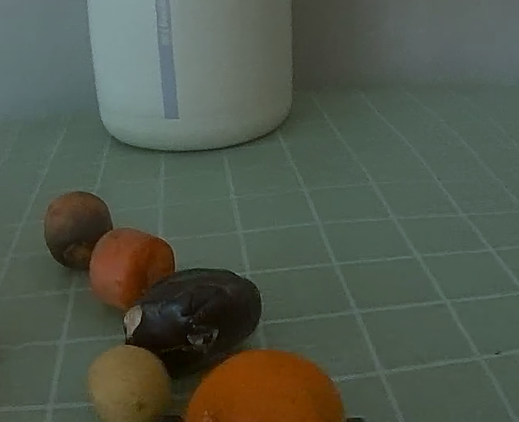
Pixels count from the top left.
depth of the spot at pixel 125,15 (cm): 32
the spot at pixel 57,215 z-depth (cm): 24
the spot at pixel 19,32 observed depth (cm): 42
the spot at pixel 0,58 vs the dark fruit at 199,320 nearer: dark fruit at 199,320
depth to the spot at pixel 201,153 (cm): 35
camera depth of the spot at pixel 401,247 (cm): 25
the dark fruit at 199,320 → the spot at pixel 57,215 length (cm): 10
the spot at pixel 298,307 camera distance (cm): 22
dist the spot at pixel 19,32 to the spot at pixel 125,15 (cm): 16
